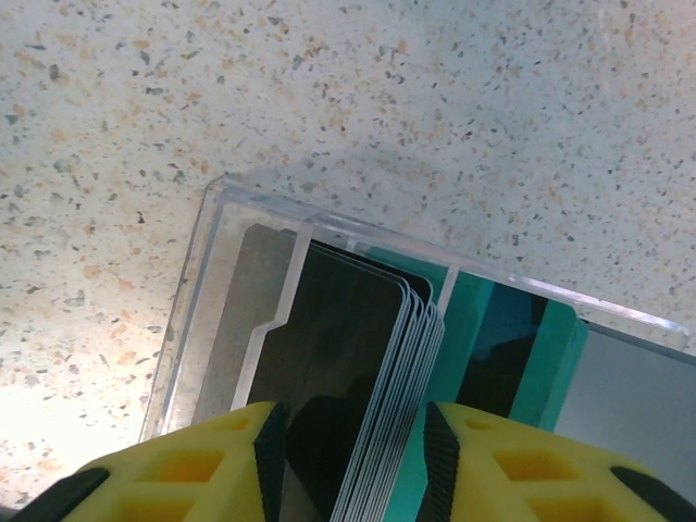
| line length the surface at [223, 433] to the surface at [321, 345] | 1 inch |
| depth at the surface at [321, 345] | 4 inches |
| the surface at [542, 255] distance from the surface at [479, 400] | 3 inches |
| the surface at [176, 211] camera range | 5 inches |
| the surface at [542, 255] camera depth | 7 inches |
| depth at the surface at [657, 295] | 8 inches |
| d(the surface at [176, 211], the surface at [162, 37]) | 2 inches |
